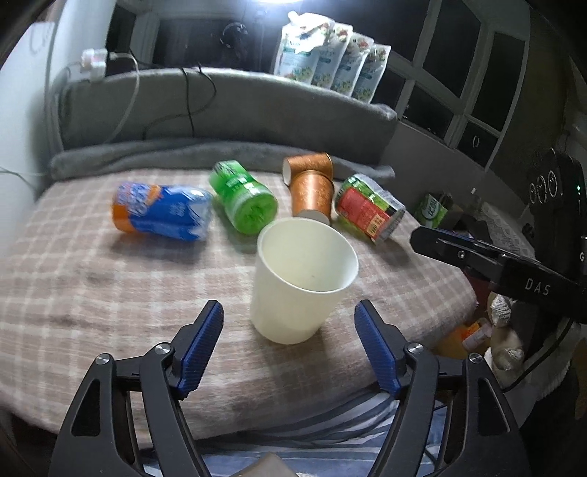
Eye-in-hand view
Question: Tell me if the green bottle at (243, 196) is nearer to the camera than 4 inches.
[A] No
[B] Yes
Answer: [A] No

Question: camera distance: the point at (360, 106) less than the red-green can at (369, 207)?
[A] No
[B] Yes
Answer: [A] No

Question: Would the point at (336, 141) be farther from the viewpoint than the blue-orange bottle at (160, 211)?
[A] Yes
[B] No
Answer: [A] Yes

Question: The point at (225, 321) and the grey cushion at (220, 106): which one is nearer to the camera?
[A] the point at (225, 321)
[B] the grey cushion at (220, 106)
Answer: [A] the point at (225, 321)

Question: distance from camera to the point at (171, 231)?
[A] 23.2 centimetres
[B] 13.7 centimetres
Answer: [A] 23.2 centimetres

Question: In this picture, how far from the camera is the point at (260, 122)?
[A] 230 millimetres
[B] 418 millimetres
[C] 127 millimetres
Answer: [B] 418 millimetres

